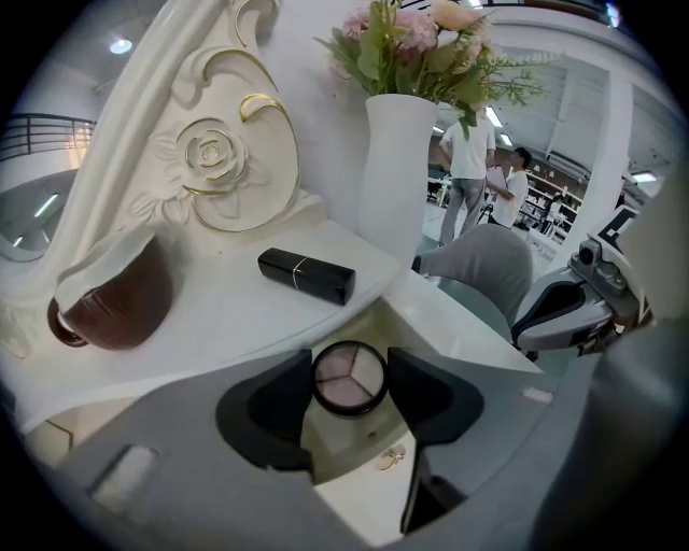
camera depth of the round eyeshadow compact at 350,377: 0.085 m
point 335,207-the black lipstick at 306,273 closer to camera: the black lipstick at 306,273
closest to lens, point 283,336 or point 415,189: point 283,336
